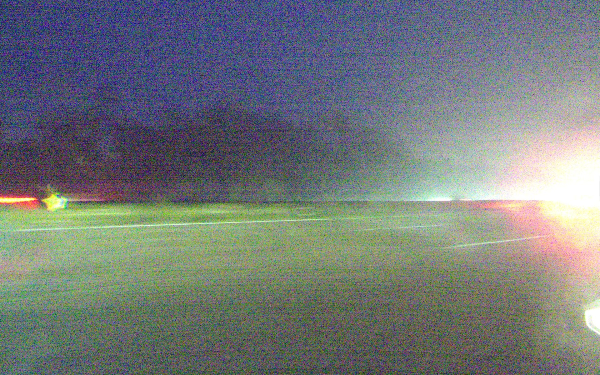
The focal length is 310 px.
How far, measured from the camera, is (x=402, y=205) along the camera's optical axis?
20231 millimetres

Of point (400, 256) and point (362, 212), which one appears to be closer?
point (400, 256)

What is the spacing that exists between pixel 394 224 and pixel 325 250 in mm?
6466

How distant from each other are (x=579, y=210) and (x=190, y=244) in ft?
105

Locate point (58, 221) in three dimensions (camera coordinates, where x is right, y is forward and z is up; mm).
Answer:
(-8591, 10855, -1079)

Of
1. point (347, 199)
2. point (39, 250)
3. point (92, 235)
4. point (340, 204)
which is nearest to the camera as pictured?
point (39, 250)

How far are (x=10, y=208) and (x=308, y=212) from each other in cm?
1179

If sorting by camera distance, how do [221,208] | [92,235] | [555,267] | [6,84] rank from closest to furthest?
[6,84] < [555,267] < [92,235] < [221,208]

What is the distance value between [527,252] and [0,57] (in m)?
9.71

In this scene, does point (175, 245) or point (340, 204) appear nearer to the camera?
point (175, 245)

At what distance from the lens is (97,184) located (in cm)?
3392

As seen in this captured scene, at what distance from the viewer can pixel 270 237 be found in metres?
8.96

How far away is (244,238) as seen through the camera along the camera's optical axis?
8.91 meters

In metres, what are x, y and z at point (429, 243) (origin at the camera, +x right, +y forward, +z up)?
(3.59, 8.66, -1.45)

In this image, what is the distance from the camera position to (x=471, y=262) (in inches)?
258

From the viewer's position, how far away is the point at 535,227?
12.9 metres

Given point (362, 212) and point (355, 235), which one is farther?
point (362, 212)

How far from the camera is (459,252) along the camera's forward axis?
760 cm

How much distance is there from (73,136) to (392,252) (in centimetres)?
703

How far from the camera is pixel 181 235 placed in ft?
29.6

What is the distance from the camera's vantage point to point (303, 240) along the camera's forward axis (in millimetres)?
8781

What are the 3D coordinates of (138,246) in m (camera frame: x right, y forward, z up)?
(-3.97, 7.46, -1.32)

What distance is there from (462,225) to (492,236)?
354 cm
